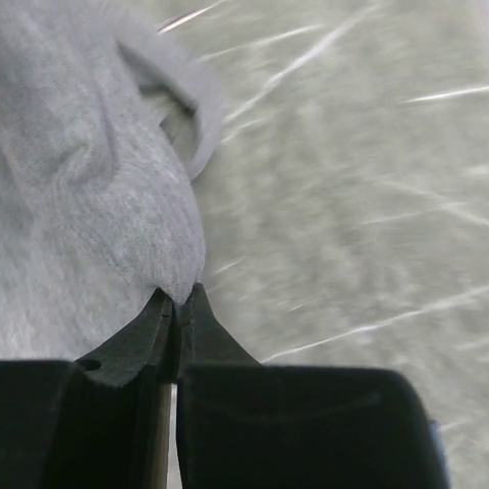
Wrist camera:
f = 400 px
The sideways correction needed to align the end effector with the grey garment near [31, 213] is 8.3 cm to the left.
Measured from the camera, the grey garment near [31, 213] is 21.1 cm away.
